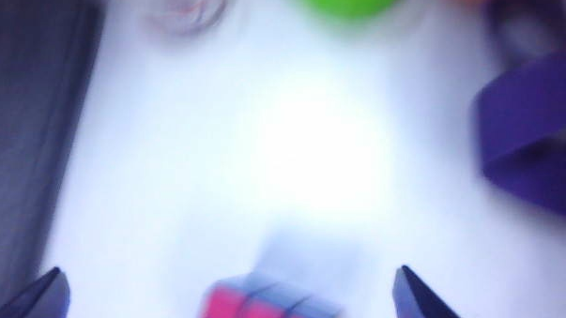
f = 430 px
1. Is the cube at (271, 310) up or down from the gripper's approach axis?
down
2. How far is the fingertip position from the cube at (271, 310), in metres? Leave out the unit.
0.117
